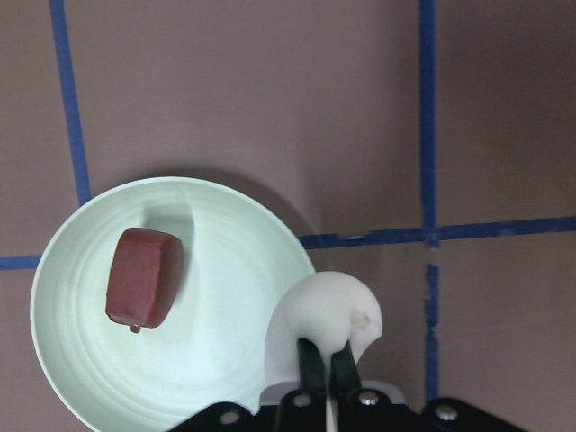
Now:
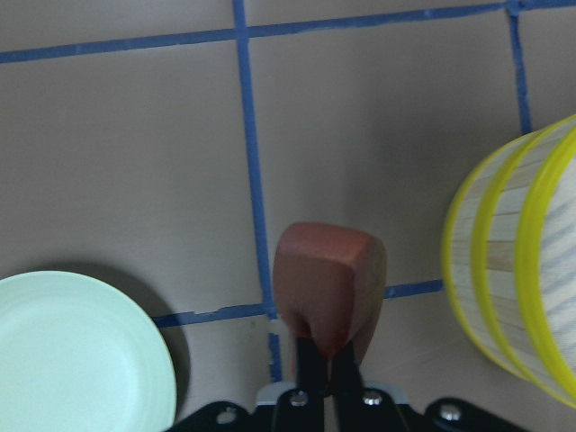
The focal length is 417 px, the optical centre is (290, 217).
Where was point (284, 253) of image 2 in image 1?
moved
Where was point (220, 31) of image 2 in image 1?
out of view
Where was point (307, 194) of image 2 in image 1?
out of view
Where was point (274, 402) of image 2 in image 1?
on the gripper
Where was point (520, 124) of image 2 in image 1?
out of view
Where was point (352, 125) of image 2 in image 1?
out of view
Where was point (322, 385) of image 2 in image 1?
on the gripper
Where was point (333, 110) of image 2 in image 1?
out of view
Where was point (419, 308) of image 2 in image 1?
out of view
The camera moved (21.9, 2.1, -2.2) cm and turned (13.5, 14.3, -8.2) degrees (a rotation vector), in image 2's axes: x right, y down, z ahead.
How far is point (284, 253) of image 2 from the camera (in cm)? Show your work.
In image 1: it moved, so can't triangulate
Depth by eye ~ 15.3 cm
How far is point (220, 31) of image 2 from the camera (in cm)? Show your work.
In image 1: out of view, so can't triangulate
Depth by eye ~ 35.5 cm
